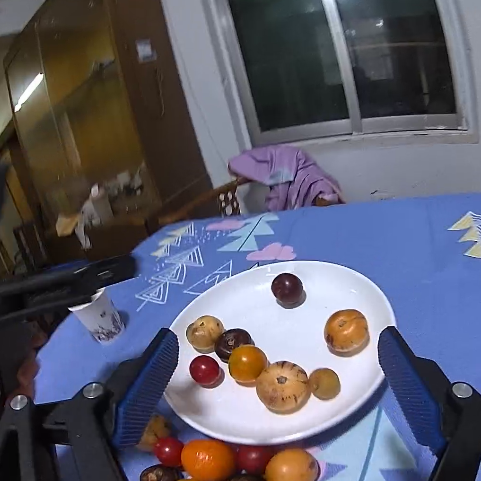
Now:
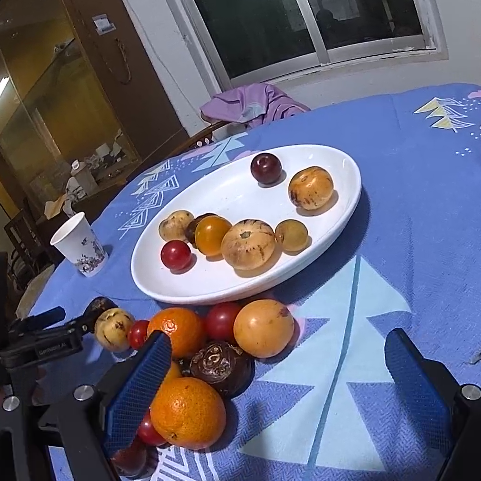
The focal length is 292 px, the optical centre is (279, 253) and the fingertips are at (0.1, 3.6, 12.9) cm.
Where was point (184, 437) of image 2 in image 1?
out of view
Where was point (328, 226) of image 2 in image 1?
[358, 375]
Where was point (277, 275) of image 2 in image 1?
[308, 424]
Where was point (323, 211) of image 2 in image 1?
[353, 354]
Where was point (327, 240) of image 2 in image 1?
[357, 395]
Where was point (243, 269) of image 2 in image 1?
[275, 409]
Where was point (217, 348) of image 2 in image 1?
out of view
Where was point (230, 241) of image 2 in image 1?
[267, 385]
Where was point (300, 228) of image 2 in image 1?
[333, 379]
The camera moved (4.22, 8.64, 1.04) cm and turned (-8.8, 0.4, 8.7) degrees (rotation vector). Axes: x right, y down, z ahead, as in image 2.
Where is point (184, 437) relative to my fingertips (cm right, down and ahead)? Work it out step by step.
Match in image 1: out of view, so can't triangulate
Depth ≈ 13.4 cm
Right of the camera ≈ -5.4 cm
Down from the camera ≈ 10.3 cm
Offset = (right, down, depth) - fingertips = (-5.4, 10.3, 13.4) - (0.1, 3.6, 12.9) = (-5.5, 6.7, 0.5) cm
Between the fingers? no
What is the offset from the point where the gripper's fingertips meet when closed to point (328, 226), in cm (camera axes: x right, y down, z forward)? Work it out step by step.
Match in image 1: (358, 375)
Lens distortion: too large to triangulate
Depth ≈ 25.8 cm
Right of the camera = (x - centre x) · depth / focal length = (328 - 279) · 25.8 / 292 = 4.3 cm
Down from the camera = (y - centre y) · depth / focal length = (226 - 253) · 25.8 / 292 = -2.4 cm
Offset = (right, down, depth) - fingertips = (4.3, -2.4, 25.8) - (0.1, 3.6, 12.9) = (4.2, -6.0, 12.9) cm
Between the fingers? no
